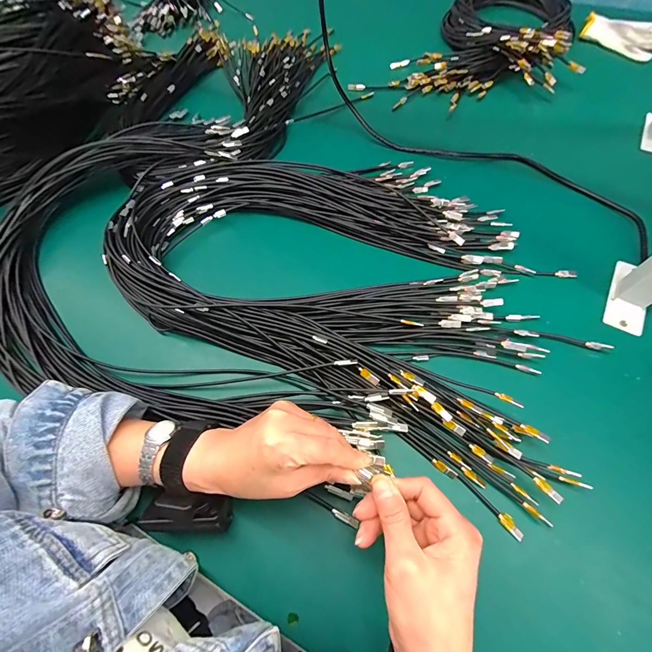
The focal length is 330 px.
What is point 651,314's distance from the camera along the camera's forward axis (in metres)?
0.377

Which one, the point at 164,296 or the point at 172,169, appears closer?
the point at 164,296

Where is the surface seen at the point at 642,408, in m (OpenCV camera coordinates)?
(0.318, 0.083, 0.333)

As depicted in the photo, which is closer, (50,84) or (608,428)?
(608,428)

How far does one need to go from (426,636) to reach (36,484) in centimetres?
28.7

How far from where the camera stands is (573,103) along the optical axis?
1.847ft

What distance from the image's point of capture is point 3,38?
1.828 ft

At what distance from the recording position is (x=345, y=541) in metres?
0.296

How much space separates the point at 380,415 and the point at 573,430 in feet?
0.648

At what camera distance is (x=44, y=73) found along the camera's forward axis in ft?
1.733

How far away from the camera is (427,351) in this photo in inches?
14.66

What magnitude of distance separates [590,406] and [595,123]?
497 mm

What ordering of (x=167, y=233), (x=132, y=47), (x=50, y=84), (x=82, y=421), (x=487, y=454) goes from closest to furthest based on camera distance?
(x=82, y=421)
(x=487, y=454)
(x=167, y=233)
(x=50, y=84)
(x=132, y=47)

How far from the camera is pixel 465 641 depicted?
18.8 centimetres

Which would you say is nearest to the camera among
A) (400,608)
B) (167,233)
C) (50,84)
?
(400,608)

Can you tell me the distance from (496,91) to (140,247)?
0.651 metres

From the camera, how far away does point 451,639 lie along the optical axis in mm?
186

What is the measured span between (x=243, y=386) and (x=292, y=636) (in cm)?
21.8

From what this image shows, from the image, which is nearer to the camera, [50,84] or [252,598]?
[252,598]

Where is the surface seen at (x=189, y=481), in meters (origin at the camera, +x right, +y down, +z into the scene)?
(-0.108, 0.123, 0.260)

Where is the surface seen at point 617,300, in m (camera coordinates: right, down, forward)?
(0.343, -0.030, 0.388)

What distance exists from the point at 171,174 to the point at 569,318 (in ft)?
1.907

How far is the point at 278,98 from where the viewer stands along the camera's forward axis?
1.941 feet
